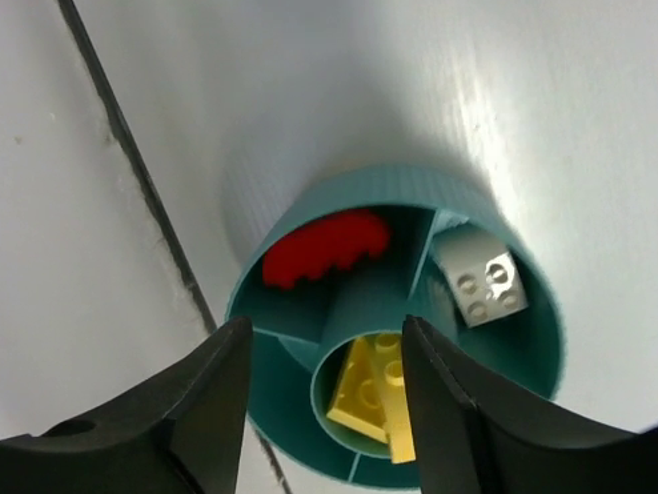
Checking the spot at pixel column 239, row 59 against the spot at pixel column 199, row 332, the farther from the camera turns out to be the spot at pixel column 199, row 332.
Comparing how far the spot at pixel column 605, row 316 and the spot at pixel column 500, row 87 are from the camera, the nearer is the spot at pixel column 500, row 87.
The spot at pixel column 285, row 290 is at a depth of twenty-five centimetres.
The camera is separated from the spot at pixel column 93, row 28 by twenty-eight centimetres.
The camera is separated from the spot at pixel column 556, row 56 by twenty-six centimetres.
The spot at pixel column 93, row 28 and the spot at pixel column 556, row 56 sit about twenty-four centimetres from each other.
